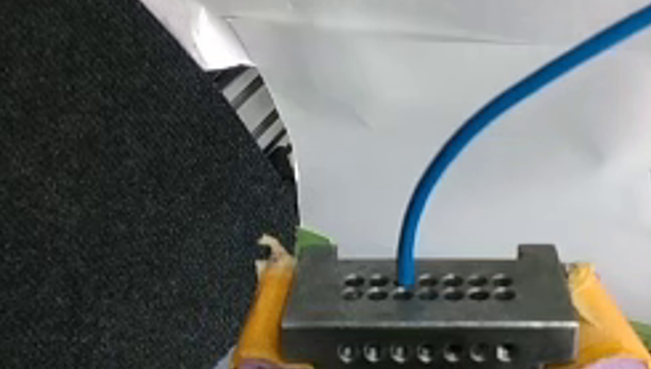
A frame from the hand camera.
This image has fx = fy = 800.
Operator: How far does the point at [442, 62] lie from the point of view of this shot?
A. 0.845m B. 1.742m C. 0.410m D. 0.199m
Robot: C
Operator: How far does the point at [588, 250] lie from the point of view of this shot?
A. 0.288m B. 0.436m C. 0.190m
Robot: B
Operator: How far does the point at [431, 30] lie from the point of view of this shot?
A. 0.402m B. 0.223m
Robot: A
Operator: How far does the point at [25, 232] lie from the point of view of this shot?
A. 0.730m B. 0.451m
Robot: B
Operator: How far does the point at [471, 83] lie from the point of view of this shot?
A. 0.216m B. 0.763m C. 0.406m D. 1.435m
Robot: C
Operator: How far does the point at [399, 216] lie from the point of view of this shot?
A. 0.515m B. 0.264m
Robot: A
